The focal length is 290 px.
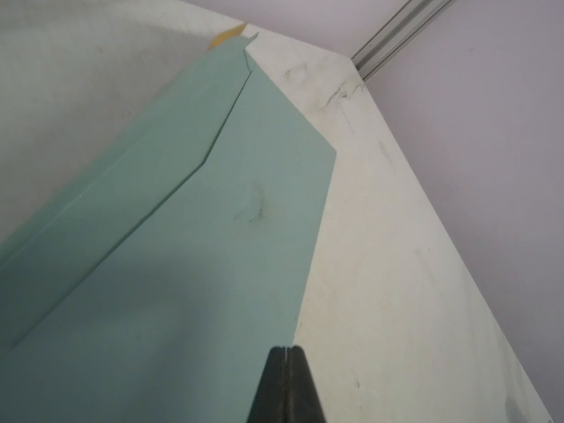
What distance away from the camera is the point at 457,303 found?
11.79 inches

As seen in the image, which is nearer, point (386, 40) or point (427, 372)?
point (427, 372)

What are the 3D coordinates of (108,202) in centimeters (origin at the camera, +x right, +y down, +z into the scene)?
(-6.8, -0.4, 11.8)

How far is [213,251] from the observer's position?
140mm

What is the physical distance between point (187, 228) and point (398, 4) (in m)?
0.401

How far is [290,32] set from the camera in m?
0.314

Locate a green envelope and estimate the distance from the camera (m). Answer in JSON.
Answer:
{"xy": [172, 278], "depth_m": 0.123}

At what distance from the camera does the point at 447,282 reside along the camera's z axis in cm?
30.3

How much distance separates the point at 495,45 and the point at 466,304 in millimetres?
290

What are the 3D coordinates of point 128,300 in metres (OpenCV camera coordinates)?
(-0.055, 0.030, 0.110)

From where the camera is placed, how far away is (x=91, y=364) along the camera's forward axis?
9.6 cm

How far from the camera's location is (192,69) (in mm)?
178

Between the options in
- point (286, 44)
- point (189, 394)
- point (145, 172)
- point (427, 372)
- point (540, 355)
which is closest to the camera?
point (189, 394)

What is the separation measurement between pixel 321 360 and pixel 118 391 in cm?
9.5

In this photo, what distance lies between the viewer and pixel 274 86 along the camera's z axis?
23.2 centimetres

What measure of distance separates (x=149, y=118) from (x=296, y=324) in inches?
4.78

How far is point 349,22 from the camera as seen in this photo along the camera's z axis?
355mm

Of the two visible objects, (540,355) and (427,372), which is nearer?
(427,372)
